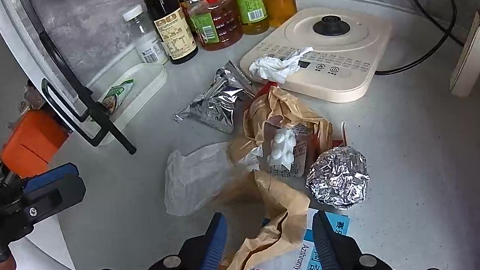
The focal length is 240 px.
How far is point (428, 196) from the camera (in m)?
0.172
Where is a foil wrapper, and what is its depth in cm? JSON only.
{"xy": [337, 179], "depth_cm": 16.4}
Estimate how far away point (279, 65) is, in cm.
23.4
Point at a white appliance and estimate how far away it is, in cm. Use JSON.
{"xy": [348, 43], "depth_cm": 27.8}
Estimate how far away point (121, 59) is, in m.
0.382
